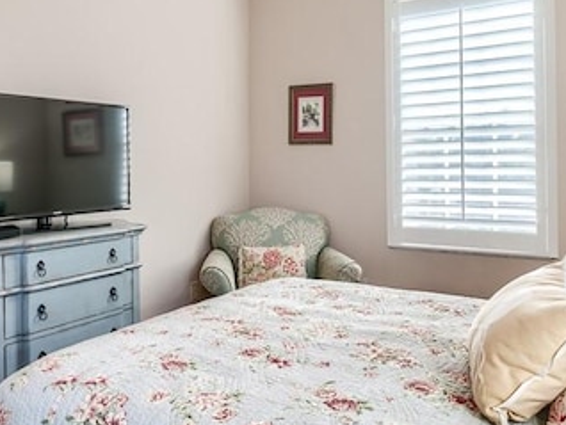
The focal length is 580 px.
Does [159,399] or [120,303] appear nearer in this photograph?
[159,399]

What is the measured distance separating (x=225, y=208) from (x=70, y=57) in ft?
5.30

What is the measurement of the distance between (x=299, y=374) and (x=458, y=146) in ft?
8.12

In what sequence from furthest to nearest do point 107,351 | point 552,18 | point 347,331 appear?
point 552,18 → point 347,331 → point 107,351

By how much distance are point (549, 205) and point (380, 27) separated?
4.95ft

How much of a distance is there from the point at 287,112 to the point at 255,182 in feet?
1.93

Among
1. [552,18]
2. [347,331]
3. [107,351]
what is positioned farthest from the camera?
[552,18]

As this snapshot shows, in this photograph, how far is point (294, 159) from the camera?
13.9ft

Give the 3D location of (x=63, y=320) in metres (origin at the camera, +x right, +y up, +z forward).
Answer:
(-0.97, -0.47, 2.52)

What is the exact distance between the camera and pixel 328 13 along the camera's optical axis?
13.1ft

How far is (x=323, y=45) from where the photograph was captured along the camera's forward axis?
13.3ft

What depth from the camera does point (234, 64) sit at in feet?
13.8

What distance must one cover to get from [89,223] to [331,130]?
179cm

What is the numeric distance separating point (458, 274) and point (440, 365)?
2158 millimetres

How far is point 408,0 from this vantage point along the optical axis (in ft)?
12.2

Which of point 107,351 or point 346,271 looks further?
point 346,271

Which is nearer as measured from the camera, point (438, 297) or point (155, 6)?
point (438, 297)

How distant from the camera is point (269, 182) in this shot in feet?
14.3

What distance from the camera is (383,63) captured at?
3.83 m

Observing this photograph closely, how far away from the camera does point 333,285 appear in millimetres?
2704

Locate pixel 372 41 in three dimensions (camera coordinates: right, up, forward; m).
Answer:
(0.59, 1.14, 3.86)

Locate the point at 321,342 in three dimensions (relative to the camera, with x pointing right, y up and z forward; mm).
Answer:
(115, -405, 1881)

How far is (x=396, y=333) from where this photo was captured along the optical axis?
1969 millimetres
